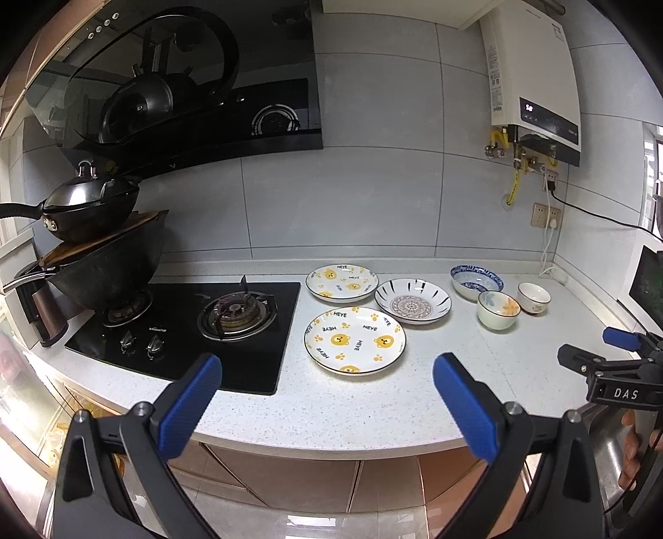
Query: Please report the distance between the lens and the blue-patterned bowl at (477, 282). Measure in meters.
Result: 0.701 meters
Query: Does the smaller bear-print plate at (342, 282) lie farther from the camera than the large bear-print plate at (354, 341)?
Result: yep
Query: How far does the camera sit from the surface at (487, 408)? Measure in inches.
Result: 2.6 inches
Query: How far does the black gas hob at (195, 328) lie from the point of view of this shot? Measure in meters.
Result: 0.562 meters
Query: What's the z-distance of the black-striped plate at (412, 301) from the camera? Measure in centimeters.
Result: 65.1 centimeters
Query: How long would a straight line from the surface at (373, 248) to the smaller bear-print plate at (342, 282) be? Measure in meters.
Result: 0.148 meters
